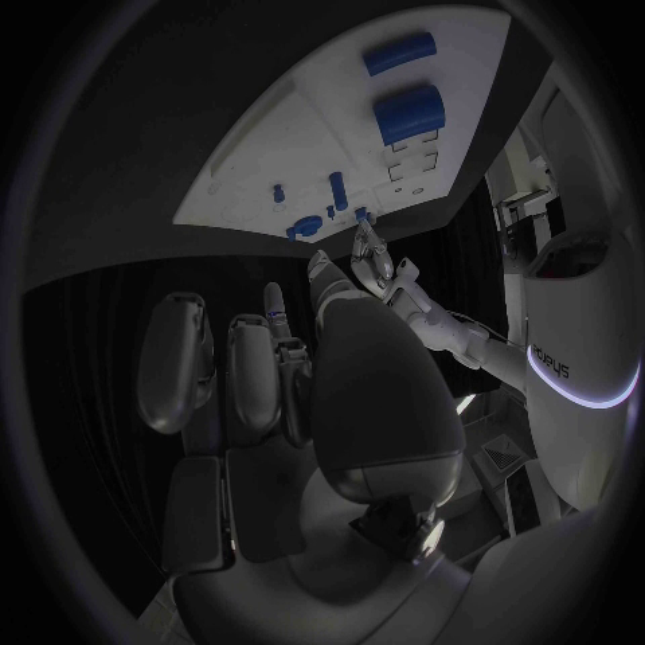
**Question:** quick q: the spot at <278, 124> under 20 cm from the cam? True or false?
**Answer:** True

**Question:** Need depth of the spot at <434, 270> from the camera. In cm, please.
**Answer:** 118.3 cm

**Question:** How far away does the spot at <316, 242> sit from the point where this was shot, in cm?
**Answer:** 53.2 cm

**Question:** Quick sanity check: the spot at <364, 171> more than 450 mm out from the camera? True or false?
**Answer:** False

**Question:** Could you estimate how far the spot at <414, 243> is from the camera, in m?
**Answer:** 1.203 m

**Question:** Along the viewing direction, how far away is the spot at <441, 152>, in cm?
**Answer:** 17.4 cm

